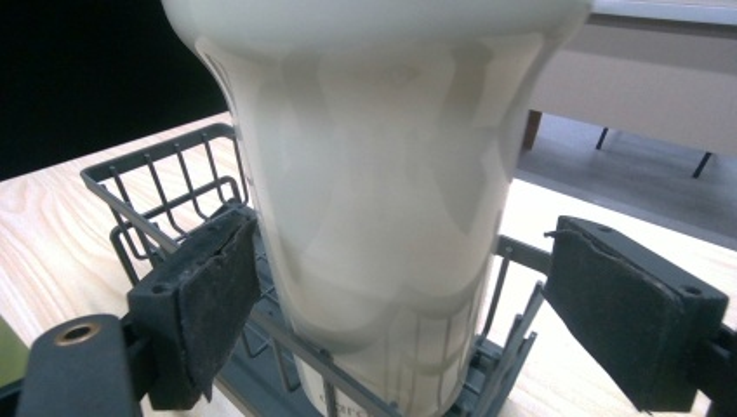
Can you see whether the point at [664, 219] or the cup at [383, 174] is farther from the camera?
point at [664, 219]

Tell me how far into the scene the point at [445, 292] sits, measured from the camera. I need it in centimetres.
10.3

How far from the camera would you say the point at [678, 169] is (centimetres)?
180.6

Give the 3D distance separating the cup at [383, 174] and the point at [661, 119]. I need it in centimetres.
151.4

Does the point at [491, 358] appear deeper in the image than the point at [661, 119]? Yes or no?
no

